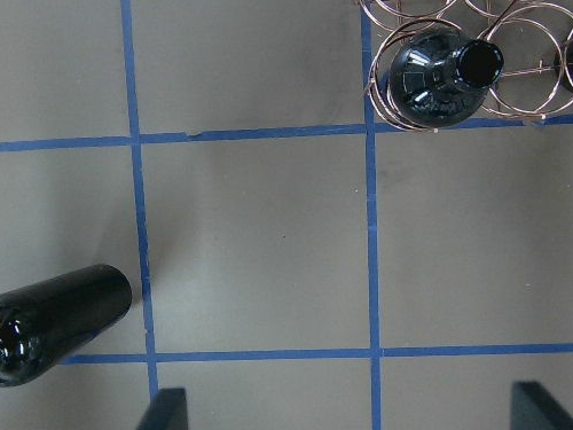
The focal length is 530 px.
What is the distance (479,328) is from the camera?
0.557 metres

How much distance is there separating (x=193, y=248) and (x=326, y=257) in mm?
142

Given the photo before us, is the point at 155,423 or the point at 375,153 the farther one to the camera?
the point at 375,153

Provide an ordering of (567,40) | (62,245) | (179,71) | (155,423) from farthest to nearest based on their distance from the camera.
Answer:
(62,245)
(179,71)
(567,40)
(155,423)

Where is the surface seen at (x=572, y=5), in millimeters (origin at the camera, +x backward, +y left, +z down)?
(-501, -281, -206)

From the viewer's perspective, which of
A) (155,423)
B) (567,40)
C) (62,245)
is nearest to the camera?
(155,423)

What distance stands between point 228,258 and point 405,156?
21.5 cm

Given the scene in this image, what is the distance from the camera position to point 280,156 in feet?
1.802

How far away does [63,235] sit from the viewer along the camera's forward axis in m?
0.584

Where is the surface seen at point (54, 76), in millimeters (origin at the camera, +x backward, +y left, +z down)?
(-558, 242, -145)

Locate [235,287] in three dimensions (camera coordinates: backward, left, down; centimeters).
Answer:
(-57.5, 5.5, 7.7)

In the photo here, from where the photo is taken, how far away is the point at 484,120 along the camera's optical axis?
0.524 m

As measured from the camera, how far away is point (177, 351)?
0.592 meters

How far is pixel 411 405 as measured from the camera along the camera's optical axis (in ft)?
1.892

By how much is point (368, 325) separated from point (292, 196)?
0.524 ft

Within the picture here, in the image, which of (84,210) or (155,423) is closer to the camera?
(155,423)

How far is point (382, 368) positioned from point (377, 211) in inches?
6.74

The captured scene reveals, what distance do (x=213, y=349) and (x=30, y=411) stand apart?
226mm

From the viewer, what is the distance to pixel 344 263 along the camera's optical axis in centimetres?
56.0

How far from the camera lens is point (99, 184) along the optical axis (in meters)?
0.571

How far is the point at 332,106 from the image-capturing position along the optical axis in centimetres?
53.7

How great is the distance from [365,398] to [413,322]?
0.100 metres
